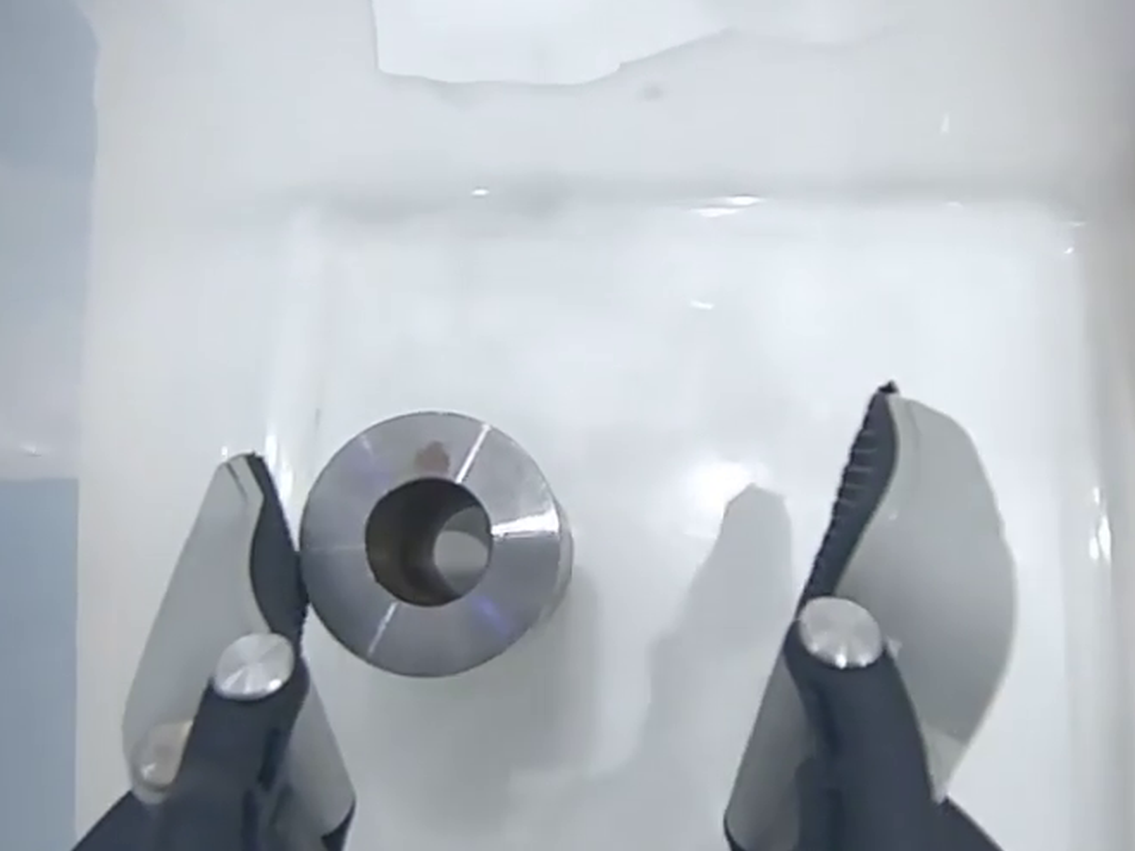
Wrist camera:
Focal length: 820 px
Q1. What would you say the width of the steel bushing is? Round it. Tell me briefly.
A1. About 4 cm.

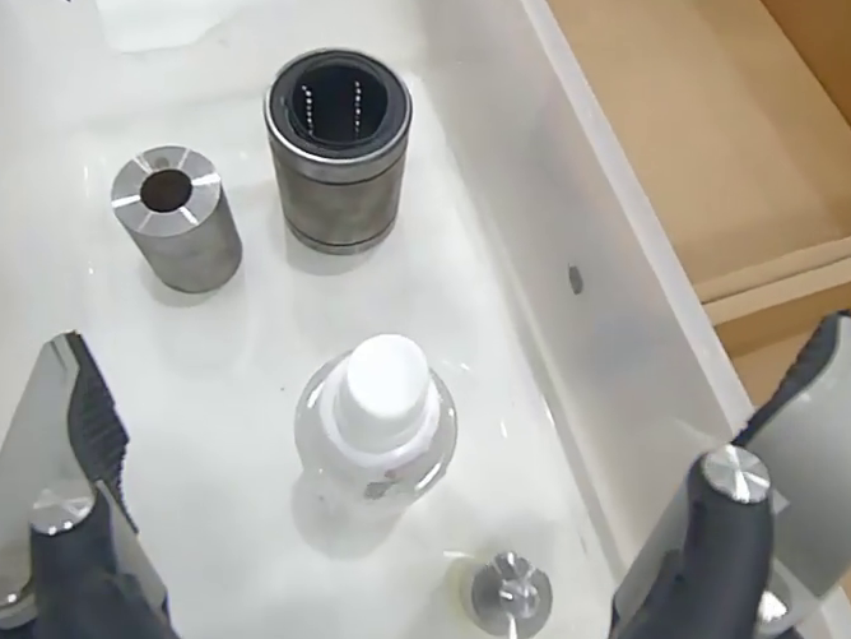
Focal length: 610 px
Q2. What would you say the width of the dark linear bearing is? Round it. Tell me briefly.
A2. About 5 cm.

